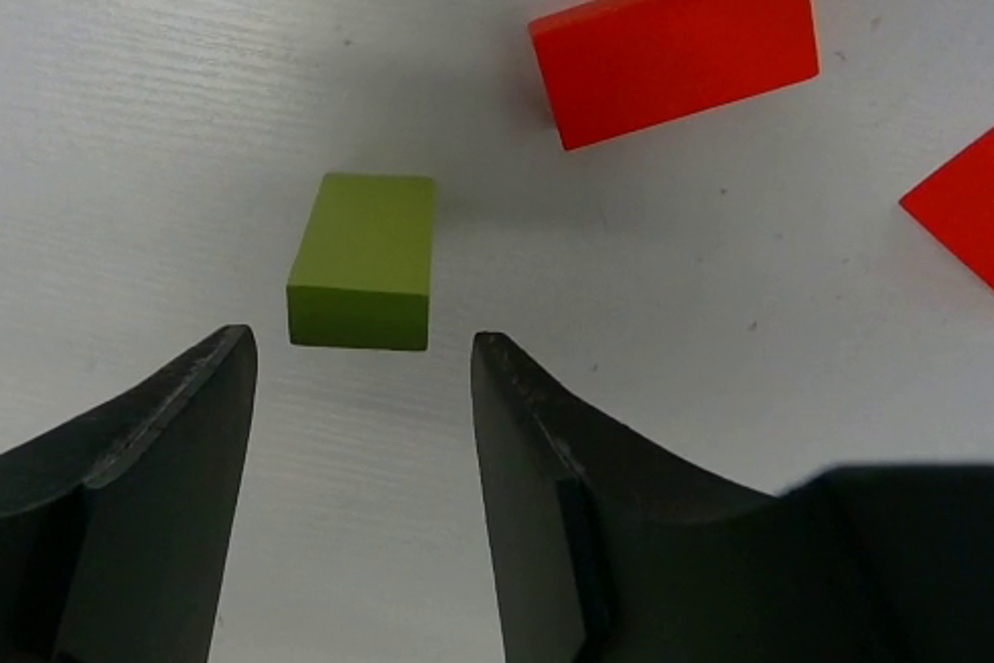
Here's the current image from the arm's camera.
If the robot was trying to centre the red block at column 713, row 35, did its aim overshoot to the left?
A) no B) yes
B
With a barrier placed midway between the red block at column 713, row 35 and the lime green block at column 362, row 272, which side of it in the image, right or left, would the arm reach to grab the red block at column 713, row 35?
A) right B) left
A
